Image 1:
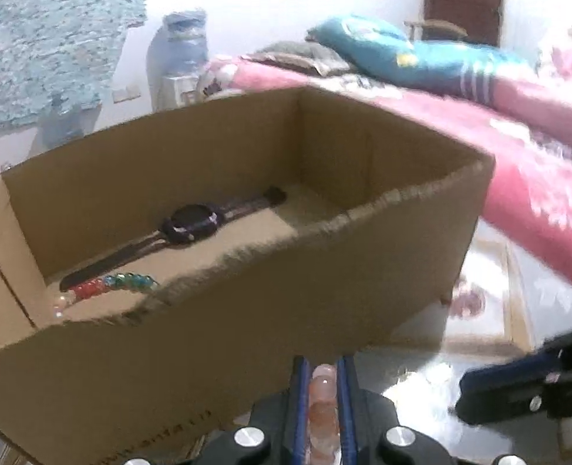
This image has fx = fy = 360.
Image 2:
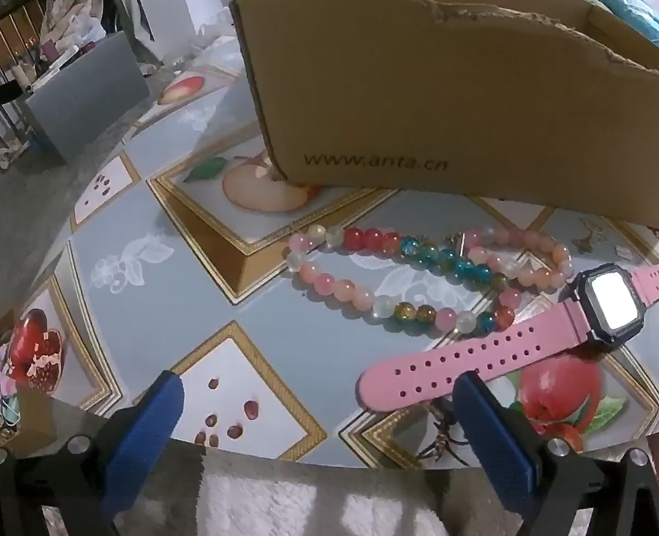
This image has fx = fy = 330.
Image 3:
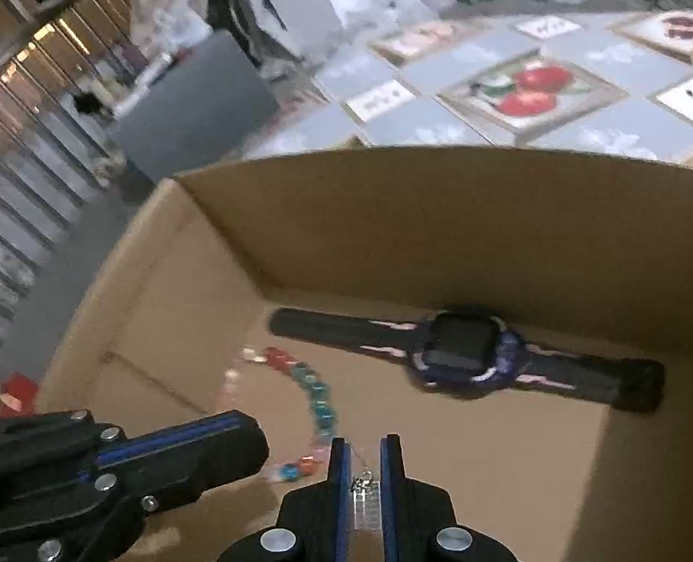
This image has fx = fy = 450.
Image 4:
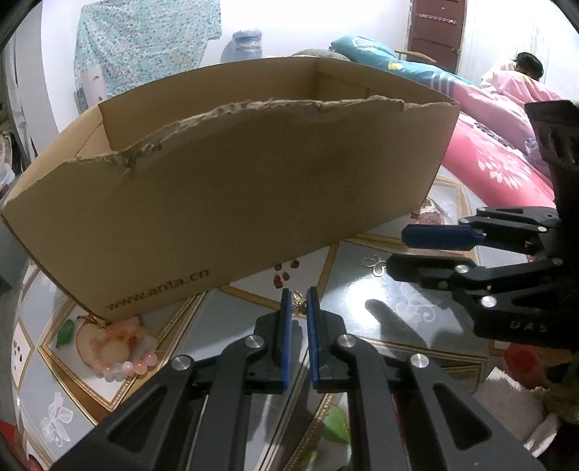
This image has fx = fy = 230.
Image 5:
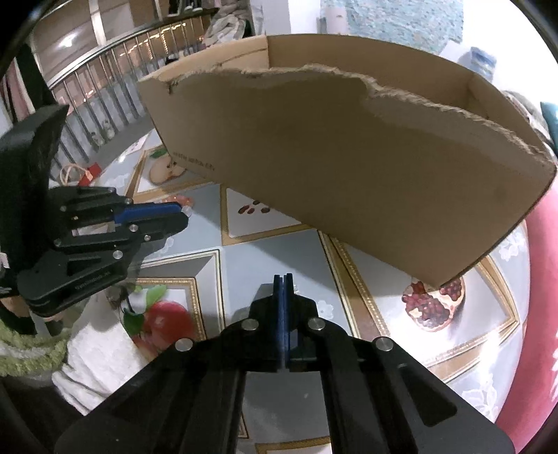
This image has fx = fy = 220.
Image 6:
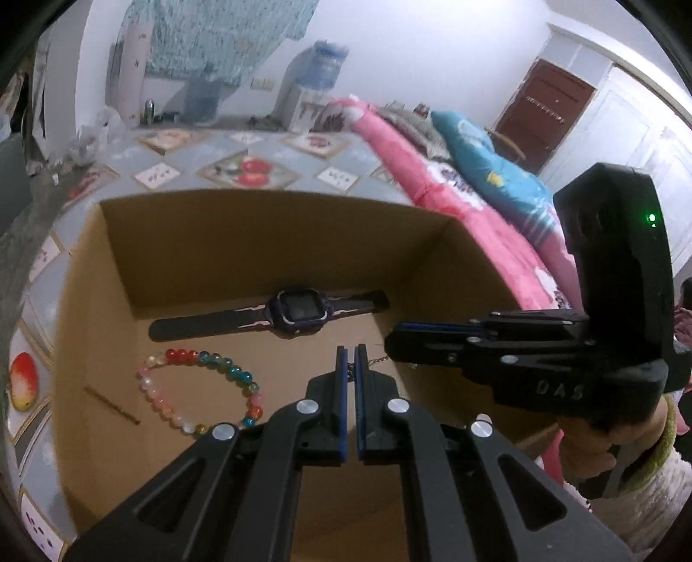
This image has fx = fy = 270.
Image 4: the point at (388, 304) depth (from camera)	0.141 m
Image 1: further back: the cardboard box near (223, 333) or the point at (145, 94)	The point at (145, 94)
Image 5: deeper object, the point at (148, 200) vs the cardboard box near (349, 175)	The point at (148, 200)
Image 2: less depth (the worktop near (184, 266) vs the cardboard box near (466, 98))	The cardboard box
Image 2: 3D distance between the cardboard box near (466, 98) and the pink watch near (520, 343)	0.122 m
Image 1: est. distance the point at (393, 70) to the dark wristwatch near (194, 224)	0.652 m
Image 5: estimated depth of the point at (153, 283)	0.141 m
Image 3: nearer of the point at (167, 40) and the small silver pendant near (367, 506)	The small silver pendant near (367, 506)
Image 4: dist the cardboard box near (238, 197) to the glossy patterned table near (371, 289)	0.106 m
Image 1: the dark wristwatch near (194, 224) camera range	0.313 m
